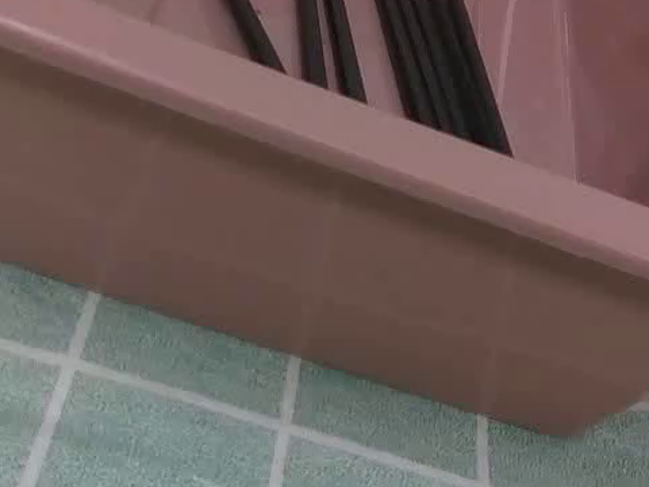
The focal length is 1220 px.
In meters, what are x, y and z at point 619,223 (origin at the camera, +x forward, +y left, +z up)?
(0.201, -0.049, 0.003)

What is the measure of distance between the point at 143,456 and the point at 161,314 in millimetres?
37

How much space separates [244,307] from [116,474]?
0.144 feet

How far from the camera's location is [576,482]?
0.907ft

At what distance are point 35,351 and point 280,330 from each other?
0.05 metres

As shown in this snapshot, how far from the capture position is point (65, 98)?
0.20 m

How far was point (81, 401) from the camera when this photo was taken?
0.25 metres

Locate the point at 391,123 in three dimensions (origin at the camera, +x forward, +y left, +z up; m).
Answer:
(0.198, -0.011, 0.019)

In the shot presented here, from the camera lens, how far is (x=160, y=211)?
0.23 metres

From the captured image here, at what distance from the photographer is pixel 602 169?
348mm

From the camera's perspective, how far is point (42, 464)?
0.23 m

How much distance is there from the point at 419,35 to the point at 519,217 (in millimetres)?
189

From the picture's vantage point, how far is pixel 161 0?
1.141ft

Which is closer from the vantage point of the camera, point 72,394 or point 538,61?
point 72,394

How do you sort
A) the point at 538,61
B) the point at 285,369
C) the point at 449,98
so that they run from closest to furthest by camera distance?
the point at 285,369
the point at 449,98
the point at 538,61

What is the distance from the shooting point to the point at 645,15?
36.3cm

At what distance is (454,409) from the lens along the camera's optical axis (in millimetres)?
279

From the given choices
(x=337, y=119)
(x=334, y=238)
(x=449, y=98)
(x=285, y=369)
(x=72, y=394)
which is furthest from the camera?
(x=449, y=98)

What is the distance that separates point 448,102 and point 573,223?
0.16 metres

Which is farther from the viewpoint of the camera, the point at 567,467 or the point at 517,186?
the point at 567,467

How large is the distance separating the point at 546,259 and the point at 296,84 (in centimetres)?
5.5

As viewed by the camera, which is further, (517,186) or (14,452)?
(14,452)

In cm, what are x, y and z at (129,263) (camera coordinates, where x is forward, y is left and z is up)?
(25.0, 4.0, -0.4)
